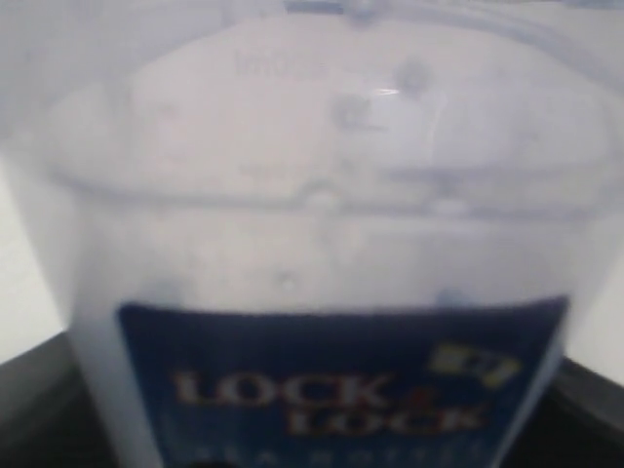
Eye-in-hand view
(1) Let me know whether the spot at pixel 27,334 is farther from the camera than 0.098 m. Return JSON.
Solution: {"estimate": true}
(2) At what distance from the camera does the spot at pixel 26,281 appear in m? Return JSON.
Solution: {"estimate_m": 0.229}
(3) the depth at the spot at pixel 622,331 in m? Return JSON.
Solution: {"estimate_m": 0.189}
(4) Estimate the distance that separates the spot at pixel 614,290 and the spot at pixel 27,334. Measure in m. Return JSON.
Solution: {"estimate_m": 0.248}
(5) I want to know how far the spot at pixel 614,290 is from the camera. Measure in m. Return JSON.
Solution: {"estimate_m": 0.209}
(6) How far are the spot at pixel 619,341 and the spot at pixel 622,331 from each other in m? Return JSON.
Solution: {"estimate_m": 0.007}
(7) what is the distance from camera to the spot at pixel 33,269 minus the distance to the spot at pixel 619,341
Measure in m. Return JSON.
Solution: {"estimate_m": 0.051}
